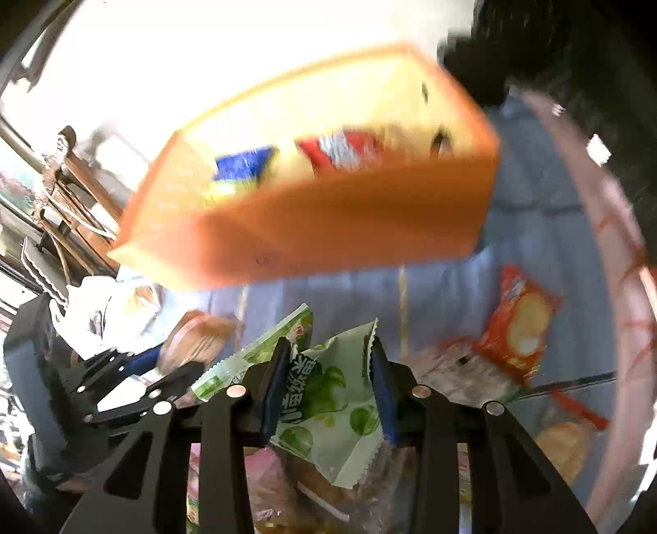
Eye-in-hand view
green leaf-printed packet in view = Yes
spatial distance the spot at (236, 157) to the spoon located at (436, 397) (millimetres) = Not in frame
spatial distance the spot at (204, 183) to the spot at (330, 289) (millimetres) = 265
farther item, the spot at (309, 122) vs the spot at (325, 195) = spot at (309, 122)
